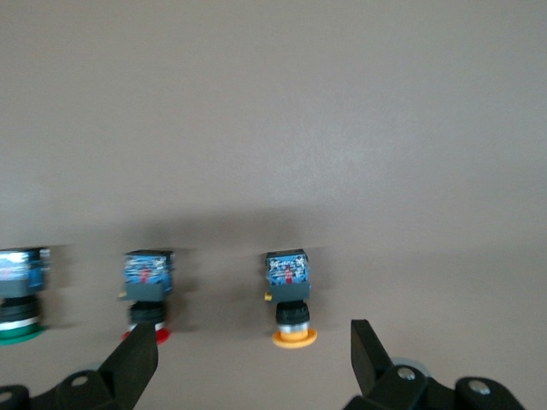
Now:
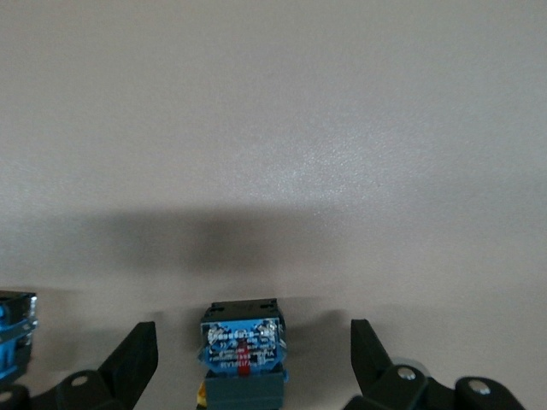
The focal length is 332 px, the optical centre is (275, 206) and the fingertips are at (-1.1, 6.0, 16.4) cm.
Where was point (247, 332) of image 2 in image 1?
[290, 262]
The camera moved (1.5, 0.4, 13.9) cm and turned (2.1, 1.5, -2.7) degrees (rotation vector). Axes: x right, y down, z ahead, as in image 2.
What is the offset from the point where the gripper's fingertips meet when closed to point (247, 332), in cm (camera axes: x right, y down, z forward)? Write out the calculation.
Same point in image 1: (290, 262)
Lens distortion: small
Corrected for the turn = (290, 262) rotated by (-2.1, -1.5, 2.7) degrees = (278, 275)
Shift in y = 275 - 332 = -57 px
Pixels from centre = 275 - 206 = 69 px
Depth = (focal length * move down - pixels from centre * move ahead) / shift = (332 * 0.4 - 69 * 13.9) / (-57) = (132.8 - 959.1) / (-57) = -826.3 / (-57) = 14.5 cm
Right of the camera = (x - centre x) * depth / focal length = (247 - 275) * 14.5 / 332 = -1.2 cm
Down from the camera = (y - centre y) * depth / focal length = (332 - 206) * 14.5 / 332 = 5.5 cm
From the fingertips = (right, down, depth) - fingertips = (-1.2, 5.5, 14.5) - (-1.1, 6.0, 16.4) = (-0.1, -0.5, -1.9) cm
Would the fingertips close on that exact spot? yes
